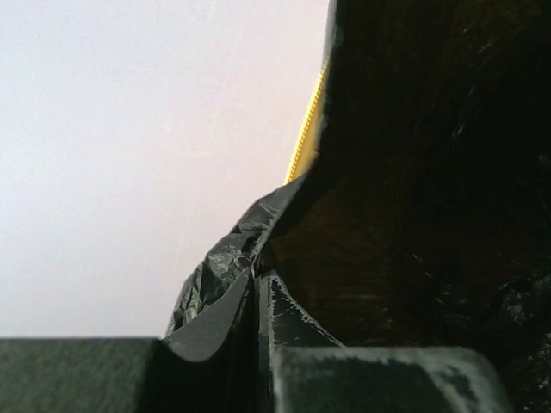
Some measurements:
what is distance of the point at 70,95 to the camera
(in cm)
50.2 centimetres.
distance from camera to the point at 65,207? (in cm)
55.2 centimetres.
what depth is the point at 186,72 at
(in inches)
21.3 inches.
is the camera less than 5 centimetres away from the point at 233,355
No.
